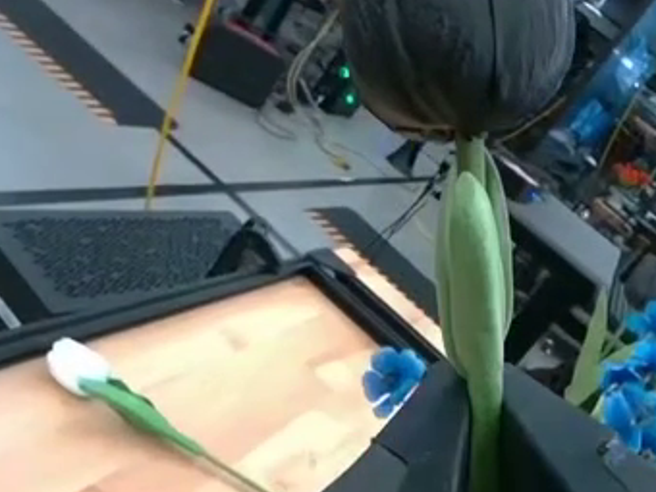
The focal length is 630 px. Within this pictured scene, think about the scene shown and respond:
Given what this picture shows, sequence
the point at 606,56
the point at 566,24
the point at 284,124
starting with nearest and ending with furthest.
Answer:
1. the point at 566,24
2. the point at 606,56
3. the point at 284,124

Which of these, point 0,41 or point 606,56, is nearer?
point 606,56

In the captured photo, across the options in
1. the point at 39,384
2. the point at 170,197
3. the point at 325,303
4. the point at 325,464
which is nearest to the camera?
the point at 39,384

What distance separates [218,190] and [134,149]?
41.3cm

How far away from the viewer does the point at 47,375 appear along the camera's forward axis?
50.9cm

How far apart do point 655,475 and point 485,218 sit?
45mm

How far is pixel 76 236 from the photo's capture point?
1.178 metres

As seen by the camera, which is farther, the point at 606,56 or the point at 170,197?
the point at 170,197

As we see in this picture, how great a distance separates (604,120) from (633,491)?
5.687ft

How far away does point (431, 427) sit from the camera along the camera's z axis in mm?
76

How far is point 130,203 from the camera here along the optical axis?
2.608 metres

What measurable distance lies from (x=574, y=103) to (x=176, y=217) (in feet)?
2.873

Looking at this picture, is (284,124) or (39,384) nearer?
(39,384)

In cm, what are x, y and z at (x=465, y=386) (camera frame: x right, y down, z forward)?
(2.0, 2.1, 8.9)

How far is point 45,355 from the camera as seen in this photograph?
0.522m

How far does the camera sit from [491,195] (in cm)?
9.9

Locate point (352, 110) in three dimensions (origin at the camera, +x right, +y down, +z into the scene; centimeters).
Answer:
(22.6, -115.5, 550.0)

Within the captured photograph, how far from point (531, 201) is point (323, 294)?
81.8 centimetres

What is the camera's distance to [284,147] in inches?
161.21

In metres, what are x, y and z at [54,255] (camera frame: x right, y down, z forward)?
(-0.447, 0.019, 1.108)

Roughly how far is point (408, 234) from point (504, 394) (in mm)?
4047

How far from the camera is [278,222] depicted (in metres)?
3.164

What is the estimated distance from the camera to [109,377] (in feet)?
1.672
